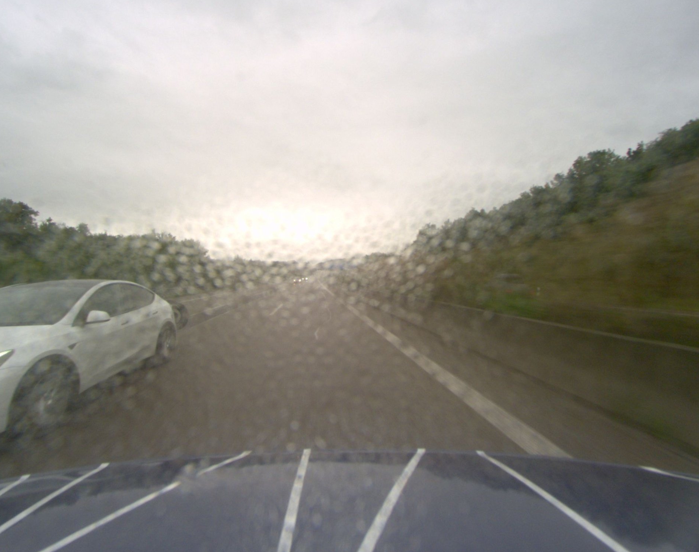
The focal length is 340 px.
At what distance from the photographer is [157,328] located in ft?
18.4

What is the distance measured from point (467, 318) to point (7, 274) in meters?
22.8

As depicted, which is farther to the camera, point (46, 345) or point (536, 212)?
point (536, 212)

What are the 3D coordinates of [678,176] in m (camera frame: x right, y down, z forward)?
(35.11, -10.72, 41.73)

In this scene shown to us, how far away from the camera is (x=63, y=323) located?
465 centimetres

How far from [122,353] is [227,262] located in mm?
75313

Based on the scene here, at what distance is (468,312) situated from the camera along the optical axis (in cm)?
777

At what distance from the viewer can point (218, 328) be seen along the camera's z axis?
36.2 ft

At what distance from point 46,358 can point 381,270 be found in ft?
49.8

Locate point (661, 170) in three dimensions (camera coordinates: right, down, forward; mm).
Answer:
(35727, -12212, 44507)

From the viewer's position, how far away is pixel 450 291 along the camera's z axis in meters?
10.9

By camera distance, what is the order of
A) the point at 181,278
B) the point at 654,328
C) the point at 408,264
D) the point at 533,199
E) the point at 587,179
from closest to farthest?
the point at 654,328
the point at 408,264
the point at 181,278
the point at 587,179
the point at 533,199

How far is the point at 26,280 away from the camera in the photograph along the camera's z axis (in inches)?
670

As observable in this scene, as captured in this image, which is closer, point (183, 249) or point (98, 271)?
point (98, 271)

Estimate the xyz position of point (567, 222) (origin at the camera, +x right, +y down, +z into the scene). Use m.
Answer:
(39.27, -9.87, 67.86)

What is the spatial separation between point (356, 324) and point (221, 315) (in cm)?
676

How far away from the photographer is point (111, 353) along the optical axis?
419cm

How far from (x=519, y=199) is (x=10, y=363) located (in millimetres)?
83933

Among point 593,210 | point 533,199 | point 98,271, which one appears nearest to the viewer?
point 98,271

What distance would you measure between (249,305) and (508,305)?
1543 centimetres

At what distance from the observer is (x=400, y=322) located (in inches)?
456

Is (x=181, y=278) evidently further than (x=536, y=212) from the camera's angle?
No

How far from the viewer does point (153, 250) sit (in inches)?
1379
